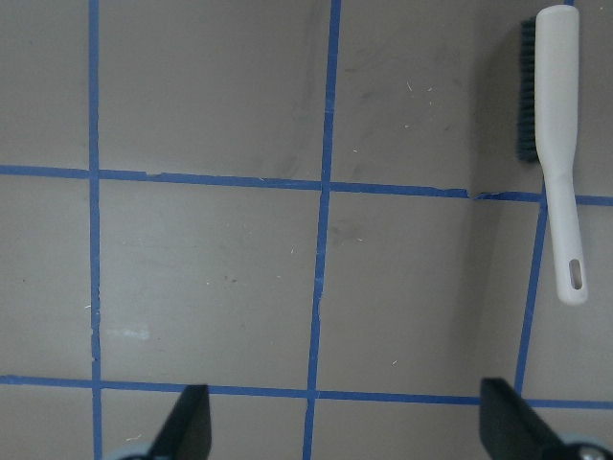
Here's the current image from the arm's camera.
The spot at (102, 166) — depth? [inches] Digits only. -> 18.3
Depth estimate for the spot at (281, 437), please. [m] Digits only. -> 0.519
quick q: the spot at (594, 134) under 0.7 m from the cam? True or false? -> true
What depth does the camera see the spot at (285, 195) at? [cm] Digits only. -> 47.2
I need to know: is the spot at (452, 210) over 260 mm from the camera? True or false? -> true
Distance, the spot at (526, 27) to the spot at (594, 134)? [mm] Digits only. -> 133
